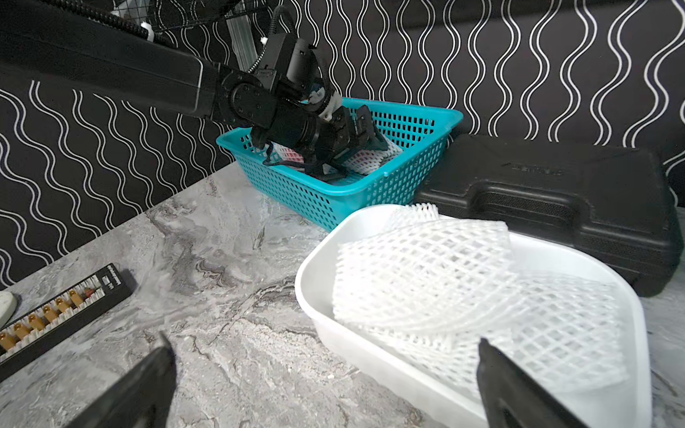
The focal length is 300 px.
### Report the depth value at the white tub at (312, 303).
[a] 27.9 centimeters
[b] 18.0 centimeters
a

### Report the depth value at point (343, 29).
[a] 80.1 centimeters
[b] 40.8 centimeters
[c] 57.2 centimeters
c

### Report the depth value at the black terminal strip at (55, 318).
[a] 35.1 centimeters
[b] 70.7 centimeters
a

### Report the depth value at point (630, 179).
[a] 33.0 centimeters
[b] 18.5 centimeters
a

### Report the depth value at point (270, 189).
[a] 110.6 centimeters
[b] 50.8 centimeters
b

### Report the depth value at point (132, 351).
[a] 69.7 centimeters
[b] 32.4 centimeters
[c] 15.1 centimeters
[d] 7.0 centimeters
b

